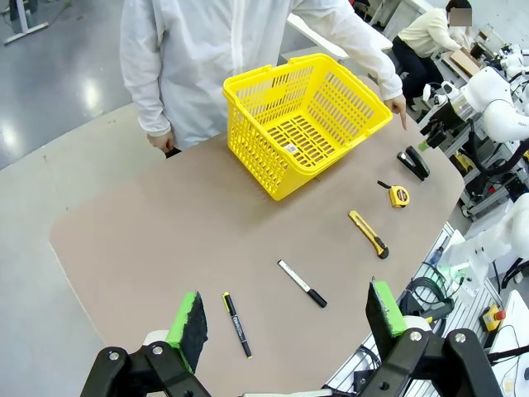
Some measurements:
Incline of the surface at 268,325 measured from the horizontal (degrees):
0 deg
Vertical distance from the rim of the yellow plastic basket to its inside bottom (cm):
18.3 centimetres
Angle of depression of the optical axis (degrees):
57 deg
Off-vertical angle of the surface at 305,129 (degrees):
89 deg
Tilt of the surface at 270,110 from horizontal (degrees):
82 deg
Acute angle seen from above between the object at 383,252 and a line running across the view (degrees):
54 deg
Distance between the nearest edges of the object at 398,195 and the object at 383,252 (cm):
12.1 centimetres
